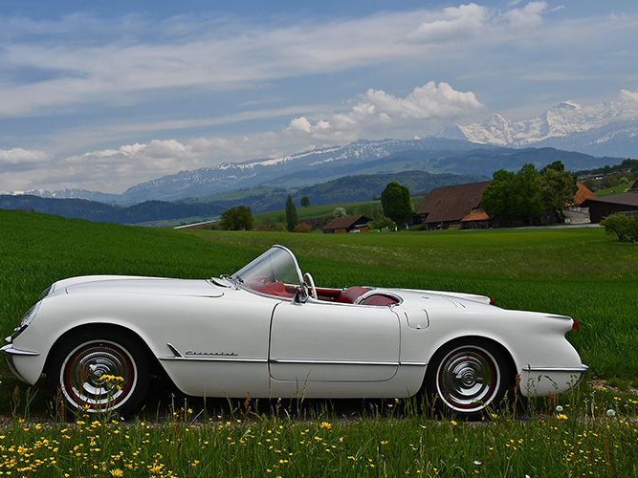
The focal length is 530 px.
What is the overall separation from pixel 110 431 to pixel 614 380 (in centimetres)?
580

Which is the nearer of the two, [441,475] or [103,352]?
[441,475]

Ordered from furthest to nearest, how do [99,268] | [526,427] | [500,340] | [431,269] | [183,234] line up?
[183,234]
[431,269]
[99,268]
[500,340]
[526,427]

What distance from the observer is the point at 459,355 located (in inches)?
190

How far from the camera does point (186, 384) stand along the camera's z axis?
4.40 metres

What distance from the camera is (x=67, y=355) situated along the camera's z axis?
163 inches

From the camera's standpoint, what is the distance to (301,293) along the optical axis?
4.77m

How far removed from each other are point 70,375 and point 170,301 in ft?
3.10

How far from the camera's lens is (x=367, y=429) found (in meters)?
3.64

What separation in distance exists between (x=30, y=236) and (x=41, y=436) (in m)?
23.1

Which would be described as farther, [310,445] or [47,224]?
[47,224]

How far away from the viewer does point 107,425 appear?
11.7 ft

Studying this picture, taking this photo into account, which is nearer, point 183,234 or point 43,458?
point 43,458

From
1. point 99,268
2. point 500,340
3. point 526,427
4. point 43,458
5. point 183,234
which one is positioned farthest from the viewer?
point 183,234

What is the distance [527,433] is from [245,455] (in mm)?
1972

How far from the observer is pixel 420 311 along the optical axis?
4827 millimetres

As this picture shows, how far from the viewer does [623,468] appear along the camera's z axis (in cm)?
319

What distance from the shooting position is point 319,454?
3.23 meters

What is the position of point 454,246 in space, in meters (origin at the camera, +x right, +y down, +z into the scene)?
(13.03, 0.69, 51.41)

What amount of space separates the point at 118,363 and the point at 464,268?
31.6 metres

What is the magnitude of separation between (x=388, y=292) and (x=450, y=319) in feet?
3.12

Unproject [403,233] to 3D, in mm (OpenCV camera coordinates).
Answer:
(11972, -740, 76116)

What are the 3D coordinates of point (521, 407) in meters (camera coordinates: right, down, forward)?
(2.01, 1.68, 5.33)
